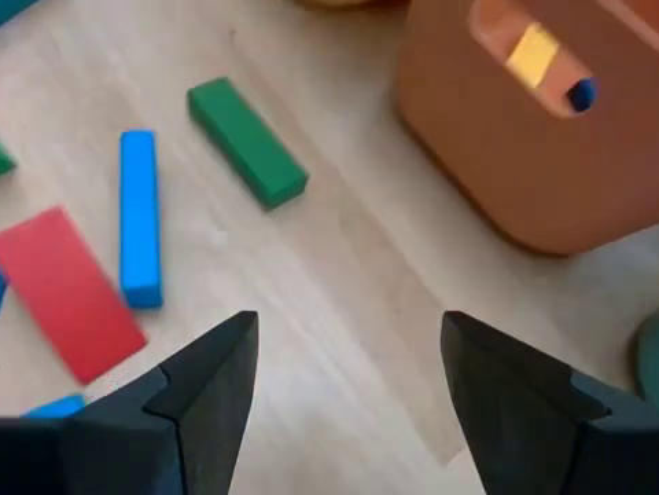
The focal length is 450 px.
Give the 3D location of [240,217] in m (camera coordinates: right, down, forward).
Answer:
(-0.043, -0.014, 0.213)

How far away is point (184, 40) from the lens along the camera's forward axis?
256 millimetres

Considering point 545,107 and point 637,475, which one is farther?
point 545,107

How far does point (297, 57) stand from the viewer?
271mm

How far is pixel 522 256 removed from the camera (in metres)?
0.24

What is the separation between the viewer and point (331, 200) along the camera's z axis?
0.753ft

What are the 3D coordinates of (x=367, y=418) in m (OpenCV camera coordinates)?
(0.015, 0.071, 0.185)

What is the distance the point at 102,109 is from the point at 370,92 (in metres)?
0.15

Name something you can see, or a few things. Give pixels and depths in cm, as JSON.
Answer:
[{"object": "green bar", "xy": [247, 142], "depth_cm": 21.7}, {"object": "slim blue bar", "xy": [137, 212], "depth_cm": 17.7}, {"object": "red block", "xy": [65, 292], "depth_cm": 16.3}]

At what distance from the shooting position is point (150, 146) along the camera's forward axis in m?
0.19

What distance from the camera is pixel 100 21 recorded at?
24.8cm

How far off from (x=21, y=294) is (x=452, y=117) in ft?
0.67

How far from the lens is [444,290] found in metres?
0.22

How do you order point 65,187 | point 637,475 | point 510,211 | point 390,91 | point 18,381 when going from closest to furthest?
1. point 637,475
2. point 18,381
3. point 65,187
4. point 510,211
5. point 390,91

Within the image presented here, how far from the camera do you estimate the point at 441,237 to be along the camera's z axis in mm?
235

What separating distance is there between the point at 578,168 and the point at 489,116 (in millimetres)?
45

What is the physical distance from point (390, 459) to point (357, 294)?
2.79 inches

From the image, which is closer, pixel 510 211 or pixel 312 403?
pixel 312 403
